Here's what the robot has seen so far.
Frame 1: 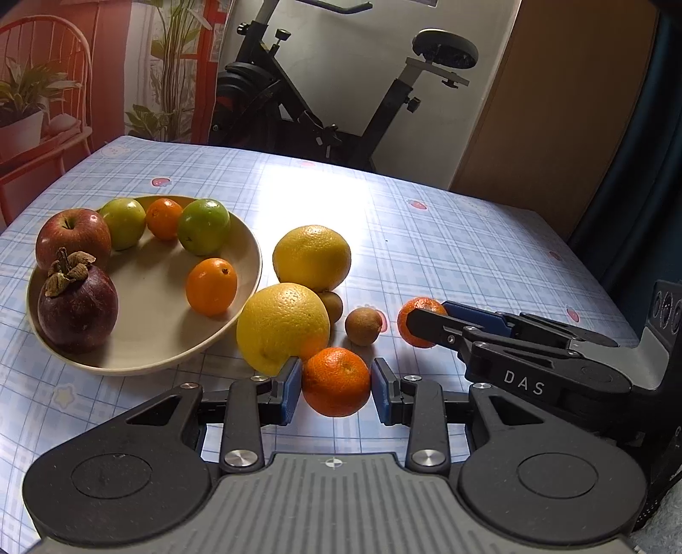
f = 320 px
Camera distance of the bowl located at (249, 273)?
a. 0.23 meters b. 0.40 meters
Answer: a
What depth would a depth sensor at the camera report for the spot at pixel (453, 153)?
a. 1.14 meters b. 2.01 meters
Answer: a
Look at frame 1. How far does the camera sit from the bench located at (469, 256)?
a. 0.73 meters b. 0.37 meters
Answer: b
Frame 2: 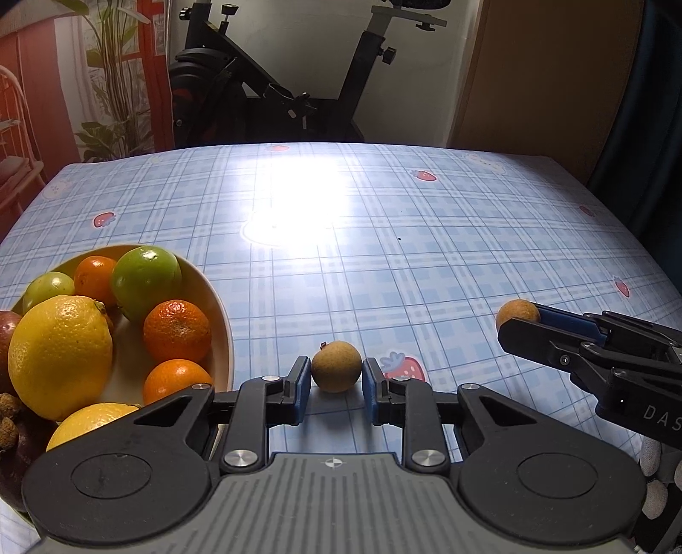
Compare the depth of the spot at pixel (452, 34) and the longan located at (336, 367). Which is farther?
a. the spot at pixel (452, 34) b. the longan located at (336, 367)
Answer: a
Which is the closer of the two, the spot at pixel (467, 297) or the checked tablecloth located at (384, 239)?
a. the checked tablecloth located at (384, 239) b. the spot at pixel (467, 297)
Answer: b
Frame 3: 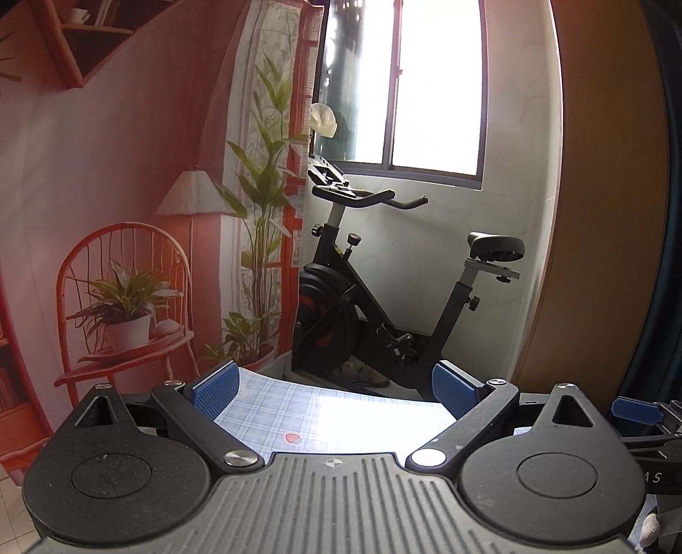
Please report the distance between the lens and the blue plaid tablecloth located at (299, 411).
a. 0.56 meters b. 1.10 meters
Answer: a
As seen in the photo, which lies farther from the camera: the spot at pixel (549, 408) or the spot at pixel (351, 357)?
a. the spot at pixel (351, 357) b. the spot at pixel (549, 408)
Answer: a
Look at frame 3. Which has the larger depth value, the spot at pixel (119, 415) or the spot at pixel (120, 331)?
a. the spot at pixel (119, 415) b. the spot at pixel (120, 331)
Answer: b
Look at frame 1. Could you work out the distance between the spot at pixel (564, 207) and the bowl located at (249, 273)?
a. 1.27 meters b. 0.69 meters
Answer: b
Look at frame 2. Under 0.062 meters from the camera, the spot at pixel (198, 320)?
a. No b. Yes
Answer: a
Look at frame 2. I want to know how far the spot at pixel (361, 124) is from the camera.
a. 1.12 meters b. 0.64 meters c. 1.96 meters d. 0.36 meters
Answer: a
